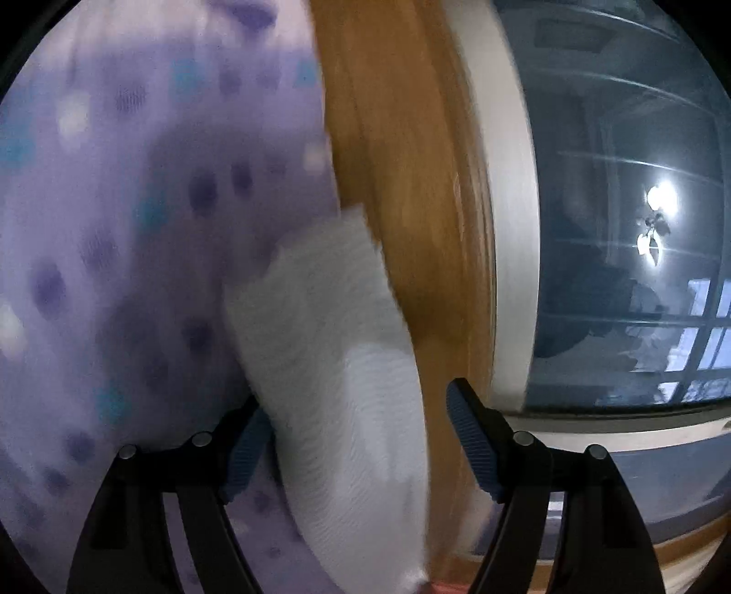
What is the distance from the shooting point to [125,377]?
0.239 feet

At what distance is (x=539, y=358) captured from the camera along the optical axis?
30.4 cm

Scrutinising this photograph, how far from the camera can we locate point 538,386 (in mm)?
317

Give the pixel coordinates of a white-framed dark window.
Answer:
(616, 228)

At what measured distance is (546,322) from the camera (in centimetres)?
28.3

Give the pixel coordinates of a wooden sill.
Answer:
(392, 182)

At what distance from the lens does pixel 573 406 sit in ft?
0.992

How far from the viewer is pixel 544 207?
0.227 meters

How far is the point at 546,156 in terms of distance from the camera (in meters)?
0.201

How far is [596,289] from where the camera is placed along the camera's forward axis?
239mm
